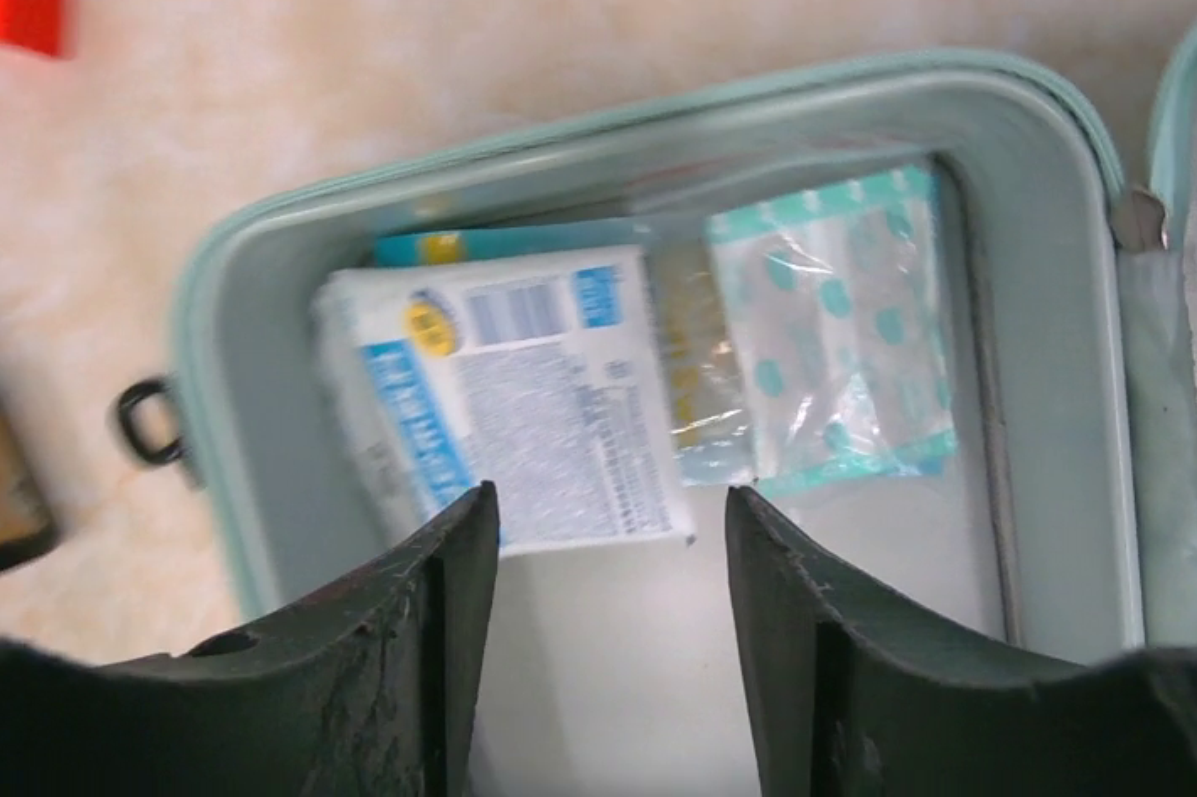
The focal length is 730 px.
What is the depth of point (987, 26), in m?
0.220
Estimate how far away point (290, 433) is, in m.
0.212
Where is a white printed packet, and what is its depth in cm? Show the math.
Location: (508, 395)
Edge pixels: (485, 259), (519, 554)
Size in pixels = √((519 − 485)² + (554 − 259)²) = 297 px
Real size ≈ 9.2 cm
Distance = focal length × real size ÷ size in pixels = 730 × 9.2 ÷ 297 = 22.6 cm
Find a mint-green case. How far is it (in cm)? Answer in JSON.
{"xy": [590, 130], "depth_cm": 16.3}
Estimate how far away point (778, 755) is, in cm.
9.5
